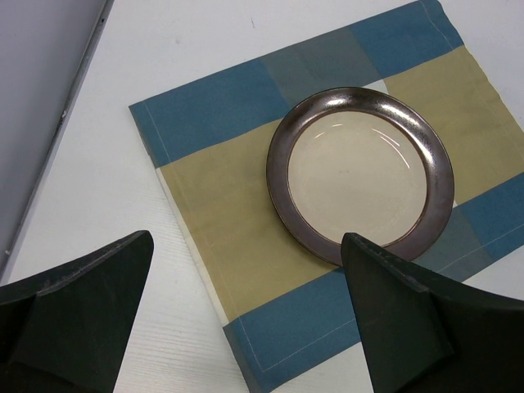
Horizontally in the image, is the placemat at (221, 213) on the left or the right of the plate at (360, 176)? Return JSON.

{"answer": "left"}

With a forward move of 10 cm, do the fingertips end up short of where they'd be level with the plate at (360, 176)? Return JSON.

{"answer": true}

